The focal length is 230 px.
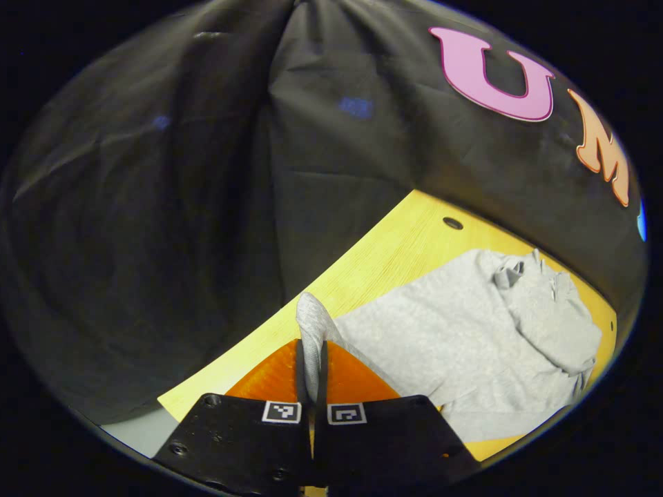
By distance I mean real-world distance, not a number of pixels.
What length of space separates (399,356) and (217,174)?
472 millimetres

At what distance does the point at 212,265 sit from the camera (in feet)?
1.596

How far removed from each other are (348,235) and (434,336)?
50.6cm

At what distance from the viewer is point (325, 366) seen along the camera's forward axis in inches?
4.02

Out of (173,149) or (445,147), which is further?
(445,147)

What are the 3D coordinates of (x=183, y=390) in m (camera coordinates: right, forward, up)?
(-0.136, 0.130, -0.152)

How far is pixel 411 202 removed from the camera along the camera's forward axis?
1.721 ft

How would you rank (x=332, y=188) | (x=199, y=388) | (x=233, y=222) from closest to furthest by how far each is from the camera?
1. (x=199, y=388)
2. (x=233, y=222)
3. (x=332, y=188)

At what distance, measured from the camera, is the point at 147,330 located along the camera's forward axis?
32.8 cm

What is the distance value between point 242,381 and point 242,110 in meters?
0.531

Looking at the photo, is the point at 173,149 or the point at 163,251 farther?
the point at 163,251

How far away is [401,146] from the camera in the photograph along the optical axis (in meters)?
0.500

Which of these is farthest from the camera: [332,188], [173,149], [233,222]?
[332,188]

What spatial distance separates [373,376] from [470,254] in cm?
32.5

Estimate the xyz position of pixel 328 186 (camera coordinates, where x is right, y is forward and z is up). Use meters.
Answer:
(-0.007, 0.601, 0.198)

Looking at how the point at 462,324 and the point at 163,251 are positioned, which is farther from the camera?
the point at 163,251

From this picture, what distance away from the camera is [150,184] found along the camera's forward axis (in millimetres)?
252

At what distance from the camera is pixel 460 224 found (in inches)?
18.18

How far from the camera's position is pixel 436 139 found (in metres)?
0.446

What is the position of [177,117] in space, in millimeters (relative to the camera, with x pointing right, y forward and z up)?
(-250, 236, 252)

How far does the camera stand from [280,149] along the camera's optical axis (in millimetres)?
553

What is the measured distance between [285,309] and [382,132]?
523mm

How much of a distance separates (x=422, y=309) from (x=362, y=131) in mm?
499
